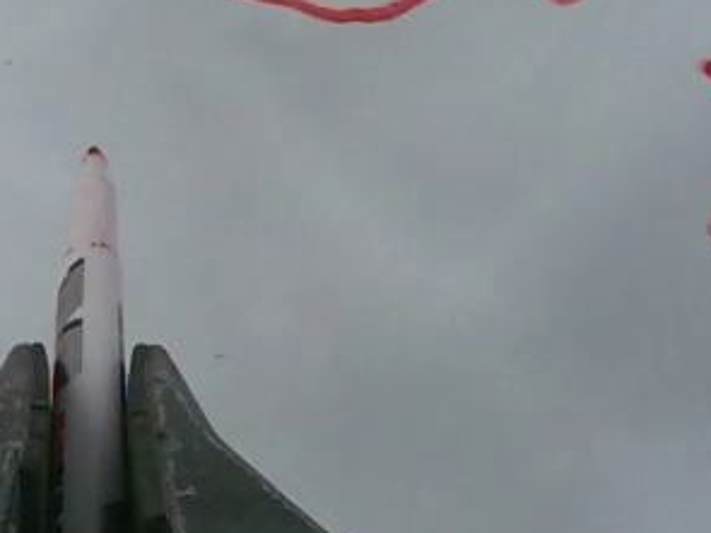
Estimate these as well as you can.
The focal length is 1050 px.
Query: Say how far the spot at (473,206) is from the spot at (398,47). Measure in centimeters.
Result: 3.7 centimeters.
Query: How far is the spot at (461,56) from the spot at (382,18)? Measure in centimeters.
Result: 1.7 centimeters.
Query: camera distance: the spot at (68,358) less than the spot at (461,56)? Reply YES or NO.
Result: YES.
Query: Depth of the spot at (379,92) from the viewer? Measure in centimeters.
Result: 22.0 centimeters.
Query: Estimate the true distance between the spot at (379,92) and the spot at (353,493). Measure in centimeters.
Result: 11.6 centimeters.
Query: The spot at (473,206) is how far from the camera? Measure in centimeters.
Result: 22.5 centimeters.
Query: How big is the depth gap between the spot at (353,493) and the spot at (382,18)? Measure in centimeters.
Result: 7.6 centimeters.
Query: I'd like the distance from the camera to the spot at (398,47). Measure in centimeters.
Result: 21.2 centimeters.
